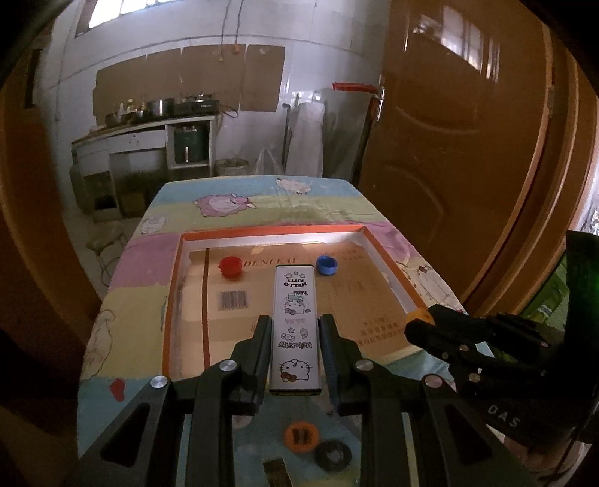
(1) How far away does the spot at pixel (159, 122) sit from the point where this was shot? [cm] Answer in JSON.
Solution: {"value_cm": 110.8}
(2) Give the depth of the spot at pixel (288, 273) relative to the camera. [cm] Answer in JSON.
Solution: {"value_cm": 13.7}
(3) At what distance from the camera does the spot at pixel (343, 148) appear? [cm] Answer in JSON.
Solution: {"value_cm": 142.8}
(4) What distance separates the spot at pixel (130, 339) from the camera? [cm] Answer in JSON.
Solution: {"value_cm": 19.5}
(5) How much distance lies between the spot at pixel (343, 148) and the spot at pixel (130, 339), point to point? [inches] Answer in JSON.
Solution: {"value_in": 62.6}
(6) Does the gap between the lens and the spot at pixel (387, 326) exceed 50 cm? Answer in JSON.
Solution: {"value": false}
